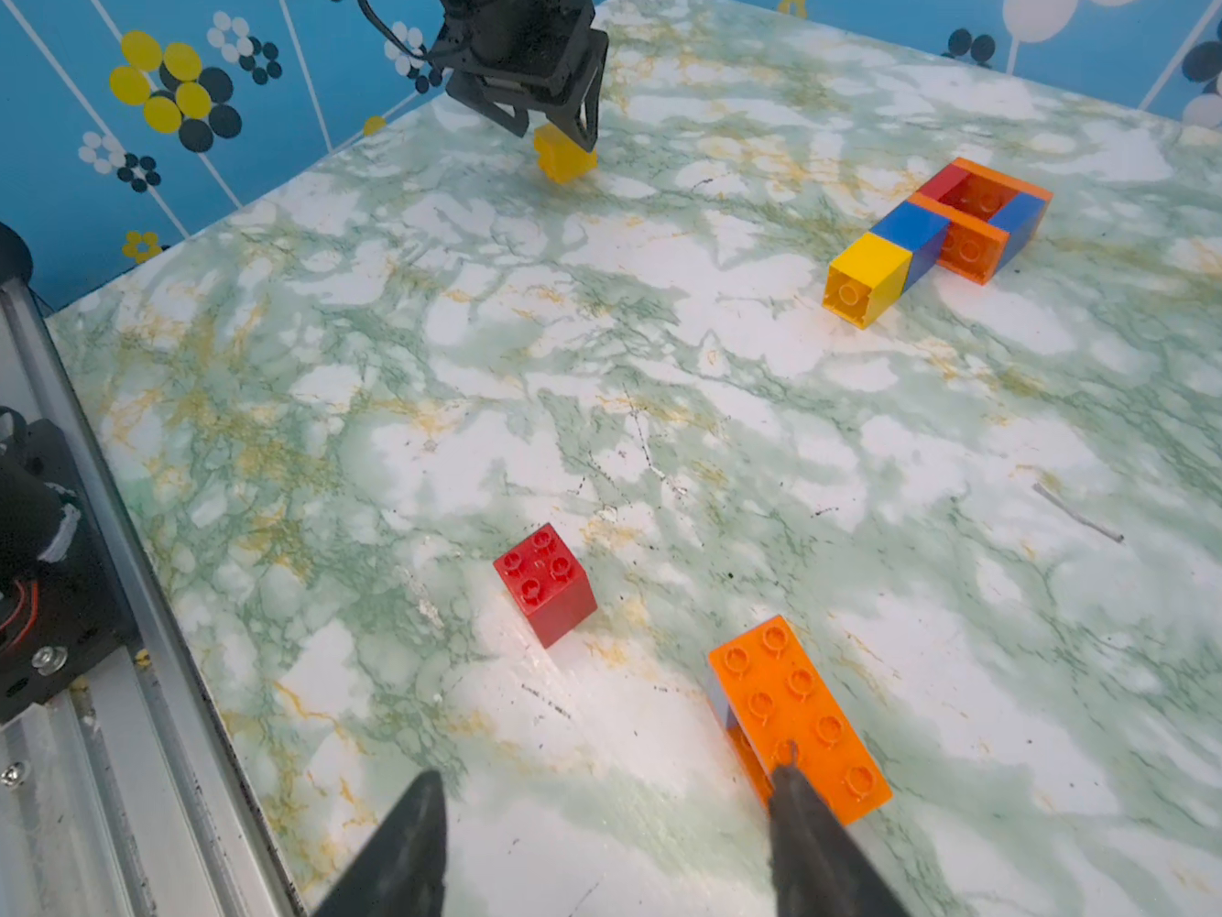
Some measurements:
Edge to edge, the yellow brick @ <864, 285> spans 1.8 inches.
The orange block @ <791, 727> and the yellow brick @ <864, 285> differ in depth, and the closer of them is the orange block.
